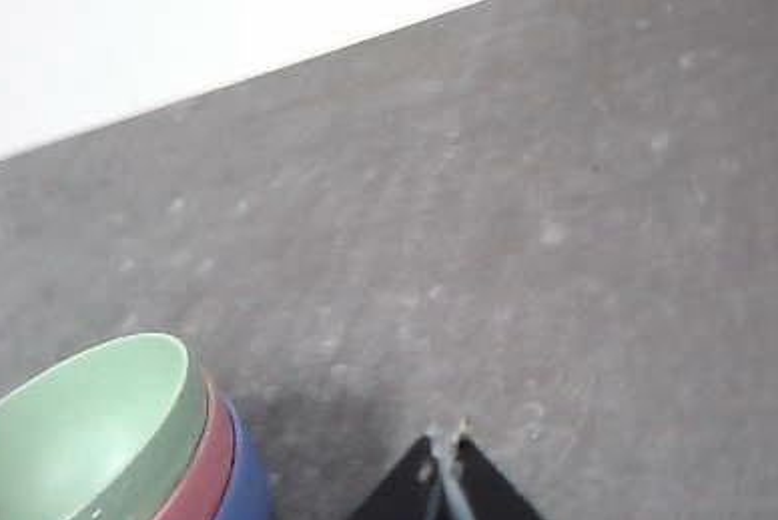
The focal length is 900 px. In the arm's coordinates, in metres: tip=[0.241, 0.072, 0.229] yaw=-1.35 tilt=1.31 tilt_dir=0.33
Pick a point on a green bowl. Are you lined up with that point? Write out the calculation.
Green bowl: at (59, 472)
Spot straight below the gripper: below the picture
Gap right in the picture ≈ -0.261 m
Gap up in the picture ≈ 0.206 m
Picture right, in the arm's axes = (cos(yaw), sin(yaw)) = (cos(-1.35), sin(-1.35)) = (0.219, -0.976)
Picture up, in the arm's axes = (-sin(yaw), cos(yaw)) = (0.976, 0.219)
Move = gap right · picture right + gap up · picture up = -0.261 · (0.219, -0.976) + 0.206 · (0.976, 0.219) = (0.144, 0.300) m
Goal = tip + move = (0.241, 0.072) + (0.144, 0.300) = (0.385, 0.372) m
Distance to move = √(0.144² + 0.300²) = 0.333 m
Lined up (within 0.02 m)? 0.333 ≥ 0.02, so no
